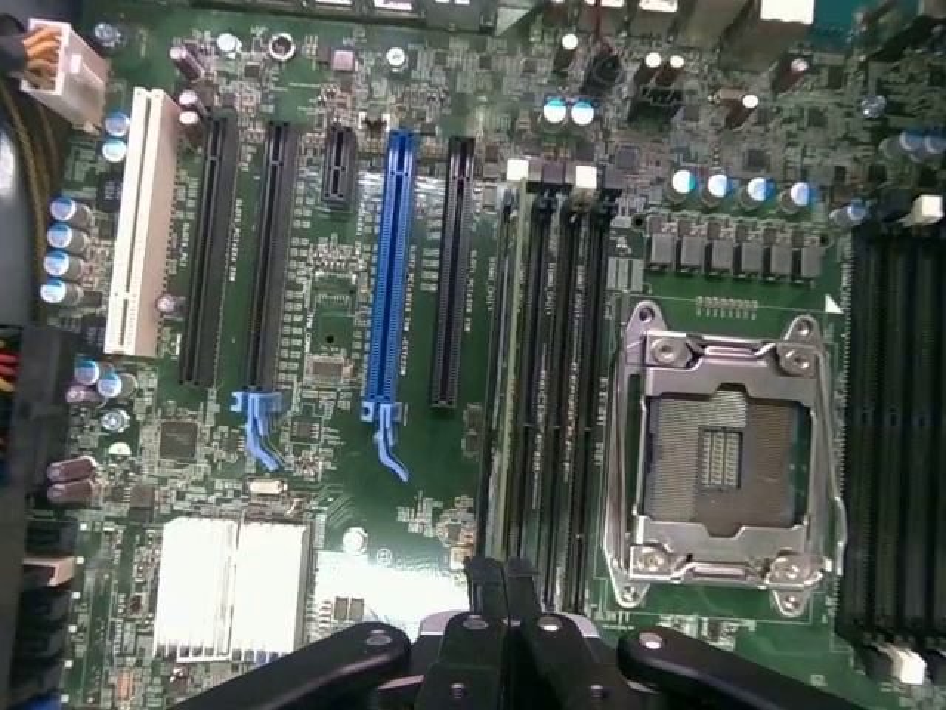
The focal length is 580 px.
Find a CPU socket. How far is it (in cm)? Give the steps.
Pixel: (725, 494)
Edge pixels: (721, 584), (735, 337)
Apparent size = √((735 - 721)² + (584 - 337)²) = 247 px
Actual size ≈ 8.3 cm
Depth = focal length × actual size / apparent size = 580 × 8.3 / 247 = 19.5 cm
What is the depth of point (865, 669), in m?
0.188
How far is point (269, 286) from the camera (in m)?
0.193
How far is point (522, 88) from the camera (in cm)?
20.4
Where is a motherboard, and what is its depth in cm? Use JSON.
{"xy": [556, 284], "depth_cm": 19.8}
